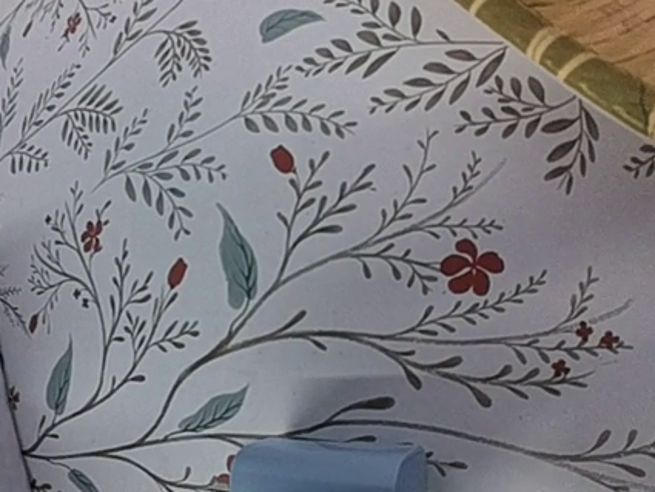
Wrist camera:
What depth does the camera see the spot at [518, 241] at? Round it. 0.12 meters
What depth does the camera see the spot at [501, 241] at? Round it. 0.12 meters
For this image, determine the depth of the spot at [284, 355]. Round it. 0.14 meters
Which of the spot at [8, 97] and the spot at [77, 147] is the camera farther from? the spot at [8, 97]
